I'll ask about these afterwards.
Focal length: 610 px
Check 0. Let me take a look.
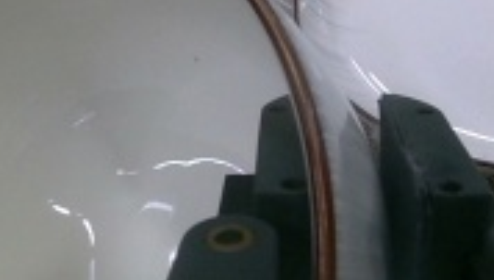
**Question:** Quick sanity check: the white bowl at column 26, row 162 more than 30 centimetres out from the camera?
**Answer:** no

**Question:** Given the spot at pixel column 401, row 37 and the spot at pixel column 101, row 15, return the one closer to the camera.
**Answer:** The nearer one is the spot at pixel column 101, row 15.

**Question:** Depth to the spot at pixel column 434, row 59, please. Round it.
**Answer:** It's 25 centimetres away.

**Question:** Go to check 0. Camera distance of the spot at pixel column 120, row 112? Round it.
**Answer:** It's about 19 centimetres away.

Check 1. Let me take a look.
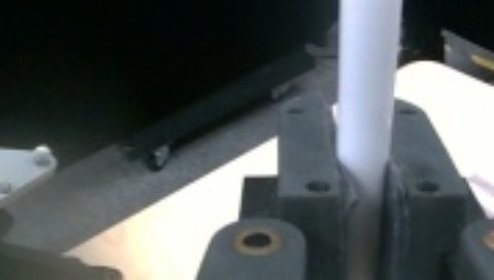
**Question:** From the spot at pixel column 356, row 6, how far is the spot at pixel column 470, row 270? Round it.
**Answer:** Around 3 centimetres.

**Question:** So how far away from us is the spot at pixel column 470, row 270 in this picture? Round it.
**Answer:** Close to 7 centimetres.

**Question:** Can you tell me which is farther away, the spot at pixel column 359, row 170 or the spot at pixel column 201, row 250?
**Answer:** The farther one is the spot at pixel column 201, row 250.

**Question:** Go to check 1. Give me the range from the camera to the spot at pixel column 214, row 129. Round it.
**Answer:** I'd say 177 centimetres.

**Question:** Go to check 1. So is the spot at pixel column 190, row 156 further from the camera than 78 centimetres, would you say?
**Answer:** yes

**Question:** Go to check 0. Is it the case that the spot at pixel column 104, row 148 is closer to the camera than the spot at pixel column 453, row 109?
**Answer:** yes

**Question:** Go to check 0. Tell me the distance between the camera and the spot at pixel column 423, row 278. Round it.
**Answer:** 8 centimetres or so.

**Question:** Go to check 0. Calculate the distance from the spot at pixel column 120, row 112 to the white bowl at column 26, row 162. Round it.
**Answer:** ~3 centimetres

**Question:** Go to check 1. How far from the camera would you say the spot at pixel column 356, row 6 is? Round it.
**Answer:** About 8 centimetres from the camera.

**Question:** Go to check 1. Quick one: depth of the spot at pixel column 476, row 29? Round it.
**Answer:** 150 centimetres from the camera.

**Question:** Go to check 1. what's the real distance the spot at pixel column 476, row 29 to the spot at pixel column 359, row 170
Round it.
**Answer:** The distance is about 155 centimetres.

